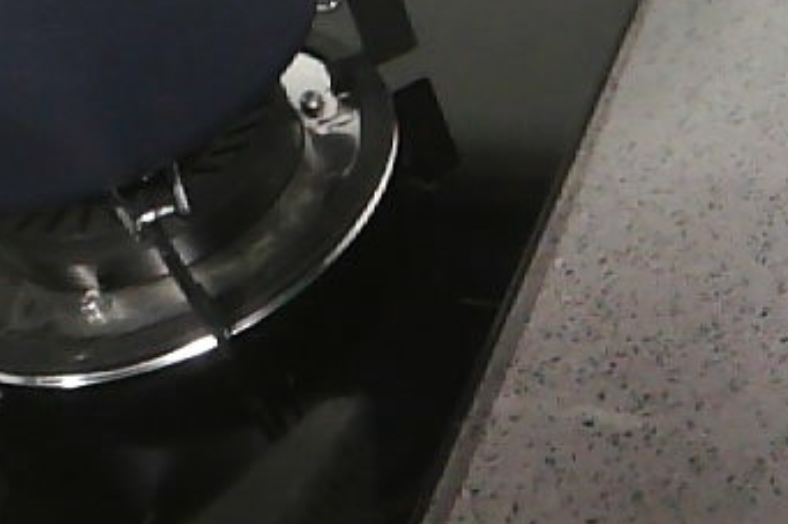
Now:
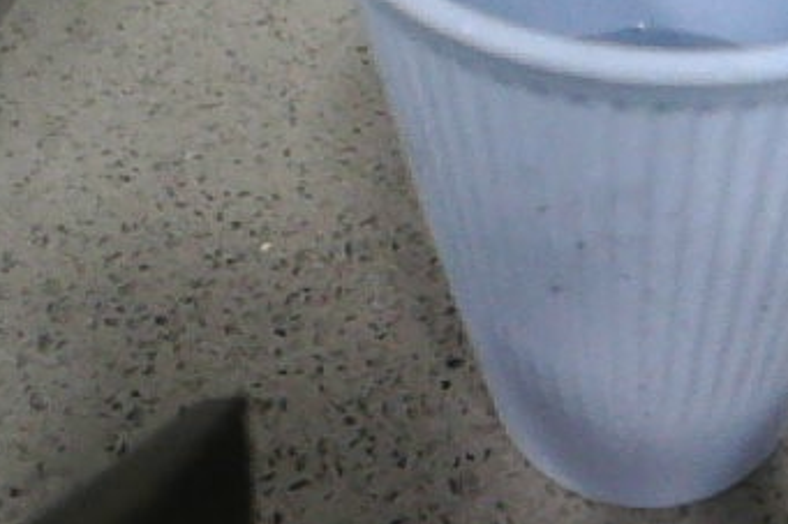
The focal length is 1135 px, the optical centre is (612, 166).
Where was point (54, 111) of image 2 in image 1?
[689, 83]
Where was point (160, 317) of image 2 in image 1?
[772, 197]
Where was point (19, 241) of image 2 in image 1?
[686, 154]
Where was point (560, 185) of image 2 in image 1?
out of view
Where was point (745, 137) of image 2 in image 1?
out of view
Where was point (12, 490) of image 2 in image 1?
[710, 274]
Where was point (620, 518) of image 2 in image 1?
out of view
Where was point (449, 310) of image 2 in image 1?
out of view
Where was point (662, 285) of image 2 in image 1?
out of view
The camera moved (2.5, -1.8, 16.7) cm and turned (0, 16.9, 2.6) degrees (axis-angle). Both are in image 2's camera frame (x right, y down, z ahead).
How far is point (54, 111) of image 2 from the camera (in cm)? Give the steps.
In image 1: (689, 83)
Lens distortion: small
With the camera's turn undone = (689, 83) rotated by (0, -16.9, -2.6) degrees = (346, 85)
Disparity in x = 346 - 54 = 292 px
Pixels from centre = 346 - 612 = -266 px
Depth = (focal length * move right - pixels from centre * move ahead) / disparity = (1135 * 2.5 - (-266) * 16.7) / 292 = (2837.5 - (-4442.2)) / 292 = 7279.7 / 292 = 24.9 cm
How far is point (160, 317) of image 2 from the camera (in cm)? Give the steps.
In image 1: (772, 197)
Lens distortion: small
With the camera's turn undone = (772, 197) rotated by (0, -16.9, -2.6) degrees = (436, 197)
Disparity in x = 436 - 160 = 276 px
Pixels from centre = 436 - 612 = -176 px
Depth = (focal length * move right - pixels from centre * move ahead) / disparity = (1135 * 2.5 - (-176) * 16.7) / 276 = (2837.5 - (-2939.2)) / 276 = 5776.7 / 276 = 20.9 cm
